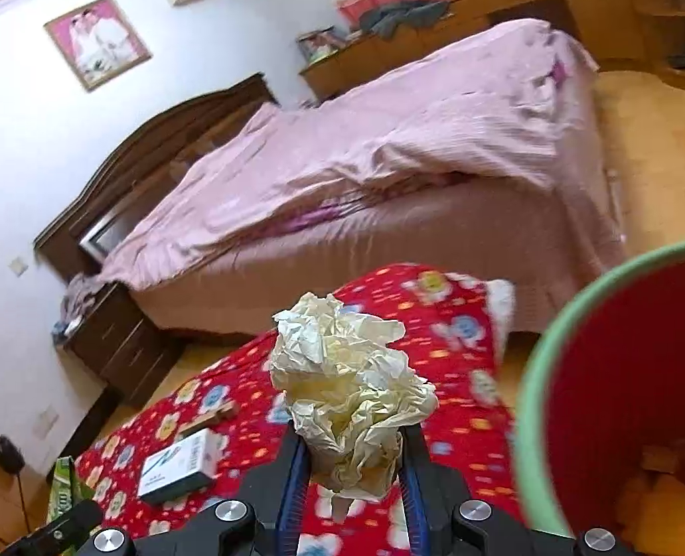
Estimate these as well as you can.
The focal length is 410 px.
Q: Which of the spot at pixel 372,62 and the spot at pixel 668,428 is at the greater distance from the camera?
A: It's the spot at pixel 372,62.
Q: Looking at this photo, what's the depth of the spot at pixel 494,134?
A: About 64 cm.
Q: Looking at this photo, would you say the spot at pixel 458,110 is nearer to the camera than the spot at pixel 83,152?
A: yes
Q: I'd like the distance from the camera to the spot at pixel 127,134.
A: Roughly 219 cm from the viewpoint.
Q: How far is the spot at pixel 628,85 from me, looking through this camera?
A: Looks like 177 cm.
Q: Report the point-to-point distance between the spot at pixel 127,134 and the spot at pixel 494,134.
A: It comes to 231 cm.
Q: What is the true 3D distance from the spot at pixel 628,85 to the spot at pixel 458,110?
A: 196 cm
